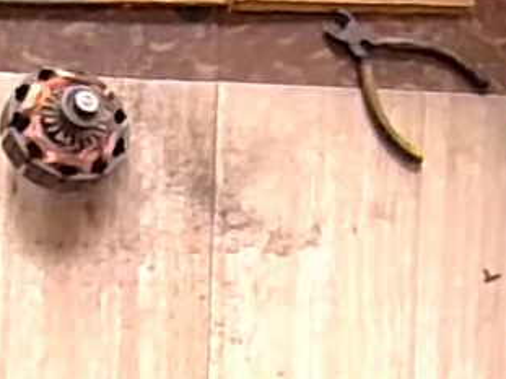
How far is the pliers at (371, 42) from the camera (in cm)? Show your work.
Edges: (323, 29), (489, 90)
Physical span across the view ≈ 12.4 cm
Span in the image = sqrt((489 - 323)^2 + (90 - 29)^2) = 177 px
Focal length ≈ 940 px
Depth = focal length * physical span / span in the image = 940 * 12.4 / 177 = 65.9 cm
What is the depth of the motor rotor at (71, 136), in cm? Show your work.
Edges: (0, 128), (129, 128)
Physical span across the view ≈ 8.5 cm
Span in the image = 129 - 0 = 129 px
Depth = focal length * physical span / span in the image = 940 * 8.5 / 129 = 61.9 cm
